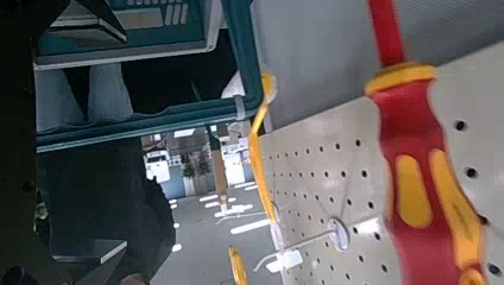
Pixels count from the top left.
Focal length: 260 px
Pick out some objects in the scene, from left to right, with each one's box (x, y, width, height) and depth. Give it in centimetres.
- teal plastic basket: [36, 0, 228, 152], 16.5 cm
- teal plastic basket: [37, 0, 169, 62], 30.7 cm
- yellow plastic tool: [248, 71, 29, 152], 23.0 cm
- metal pegboard hook: [253, 217, 96, 55], 28.2 cm
- white pegboard: [260, 44, 244, 241], 28.4 cm
- red and yellow screwdriver: [365, 0, 120, 285], 8.9 cm

